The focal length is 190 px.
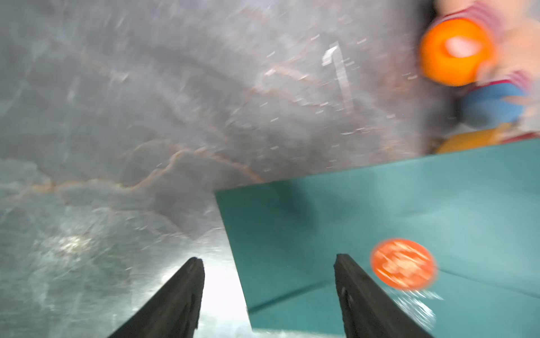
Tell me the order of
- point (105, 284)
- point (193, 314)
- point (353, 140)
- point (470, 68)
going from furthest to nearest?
point (470, 68), point (353, 140), point (105, 284), point (193, 314)

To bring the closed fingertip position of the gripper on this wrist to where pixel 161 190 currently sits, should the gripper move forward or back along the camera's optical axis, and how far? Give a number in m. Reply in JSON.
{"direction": "forward", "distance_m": 0.027}

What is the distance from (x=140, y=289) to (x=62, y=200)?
0.209 ft

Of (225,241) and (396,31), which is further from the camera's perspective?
(396,31)

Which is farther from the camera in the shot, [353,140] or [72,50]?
[353,140]

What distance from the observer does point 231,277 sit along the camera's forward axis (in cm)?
14.2

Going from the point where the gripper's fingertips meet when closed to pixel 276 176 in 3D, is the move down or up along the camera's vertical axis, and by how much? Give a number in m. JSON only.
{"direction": "up", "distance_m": 0.039}

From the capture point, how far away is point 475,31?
223mm

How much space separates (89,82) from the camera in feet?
0.348

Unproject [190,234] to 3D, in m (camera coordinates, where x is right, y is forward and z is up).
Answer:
(-0.054, 0.130, -0.046)

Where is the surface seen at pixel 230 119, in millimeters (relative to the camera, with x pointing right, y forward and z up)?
(-29, 144, 30)

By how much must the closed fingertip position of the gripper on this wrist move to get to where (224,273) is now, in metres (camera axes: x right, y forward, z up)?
(-0.033, 0.045, -0.027)

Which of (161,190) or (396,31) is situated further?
(396,31)

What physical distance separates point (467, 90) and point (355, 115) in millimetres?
273

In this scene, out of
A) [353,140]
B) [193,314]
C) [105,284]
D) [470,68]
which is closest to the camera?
[193,314]

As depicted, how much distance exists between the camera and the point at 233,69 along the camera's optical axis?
145 mm

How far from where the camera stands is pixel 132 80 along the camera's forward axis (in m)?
0.115

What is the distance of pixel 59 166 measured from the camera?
3.94 inches

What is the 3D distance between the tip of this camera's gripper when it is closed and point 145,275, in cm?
8.2

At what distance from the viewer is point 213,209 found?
13.7 cm

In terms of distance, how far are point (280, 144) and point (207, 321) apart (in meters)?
0.136

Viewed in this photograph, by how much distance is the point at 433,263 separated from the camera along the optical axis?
128 mm

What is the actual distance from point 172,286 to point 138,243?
6.1cm

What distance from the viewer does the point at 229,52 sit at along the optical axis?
0.144 metres

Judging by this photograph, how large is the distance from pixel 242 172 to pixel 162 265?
7.7 cm

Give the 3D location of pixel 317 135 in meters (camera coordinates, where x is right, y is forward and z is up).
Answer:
(0.047, 0.184, 0.024)

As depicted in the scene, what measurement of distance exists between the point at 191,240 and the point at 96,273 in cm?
5.1
